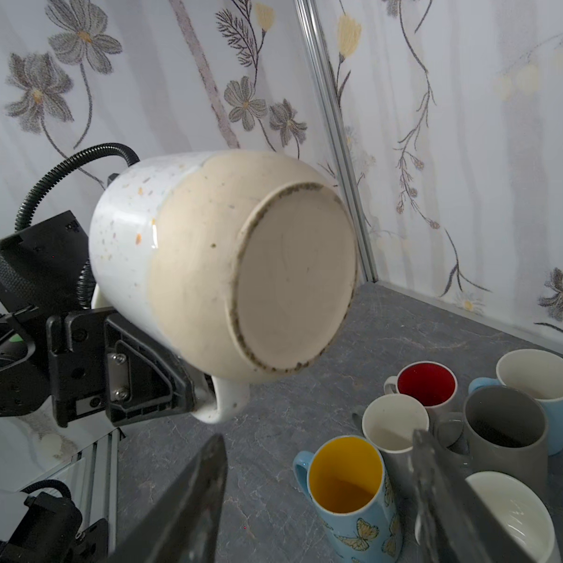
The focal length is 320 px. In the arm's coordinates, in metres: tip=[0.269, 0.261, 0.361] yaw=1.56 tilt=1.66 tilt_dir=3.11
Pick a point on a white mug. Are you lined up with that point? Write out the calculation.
White mug: pixel (224, 243)
Going straight down, the gripper lands: below the image
Offset right in the image ≈ -0.009 m
Offset up in the image ≈ 0.020 m
Image right, in the arm's axes = (cos(yaw), sin(yaw)) = (cos(1.56), sin(1.56)) = (0.011, 1.000)
Image up, in the arm's axes = (-sin(yaw), cos(yaw)) = (-1.000, 0.011)
Move = offset right × image right + offset up × image up = -0.009 × (0.011, 1.000) + 0.020 × (-1.000, 0.011) = (-0.020, -0.009) m
Goal = tip + move = (0.269, 0.261) + (-0.020, -0.009) = (0.249, 0.252) m
Length of the move = √((-0.020)² + (-0.009)²) = 0.022 m
Lined up (within 0.02 m)? 0.022 ≥ 0.02, so no
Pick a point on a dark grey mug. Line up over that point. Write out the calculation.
Dark grey mug: pixel (505, 421)
Going straight down, the gripper lands: below the image
Offset right in the image ≈ 0.158 m
Offset up in the image ≈ 0.219 m
Image right, in the arm's axes = (cos(yaw), sin(yaw)) = (cos(1.56), sin(1.56)) = (0.011, 1.000)
Image up, in the arm's axes = (-sin(yaw), cos(yaw)) = (-1.000, 0.011)
Move = offset right × image right + offset up × image up = 0.158 × (0.011, 1.000) + 0.219 × (-1.000, 0.011) = (-0.217, 0.160) m
Goal = tip + move = (0.269, 0.261) + (-0.217, 0.160) = (0.052, 0.421) m
Length of the move = √((-0.217)² + 0.160²) = 0.270 m
Lined up before the move (within 0.02 m)? 0.270 ≥ 0.02, so no
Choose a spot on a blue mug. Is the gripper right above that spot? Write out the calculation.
Blue mug: pixel (536, 372)
Going straight down, the gripper lands: below the image
Offset right in the image ≈ 0.223 m
Offset up in the image ≈ 0.265 m
Image right, in the arm's axes = (cos(yaw), sin(yaw)) = (cos(1.56), sin(1.56)) = (0.011, 1.000)
Image up, in the arm's axes = (-sin(yaw), cos(yaw)) = (-1.000, 0.011)
Move = offset right × image right + offset up × image up = 0.223 × (0.011, 1.000) + 0.265 × (-1.000, 0.011) = (-0.263, 0.226) m
Goal = tip + move = (0.269, 0.261) + (-0.263, 0.226) = (0.006, 0.487) m
Length of the move = √((-0.263)² + 0.226²) = 0.347 m
Lined up (within 0.02 m)? 0.347 ≥ 0.02, so no
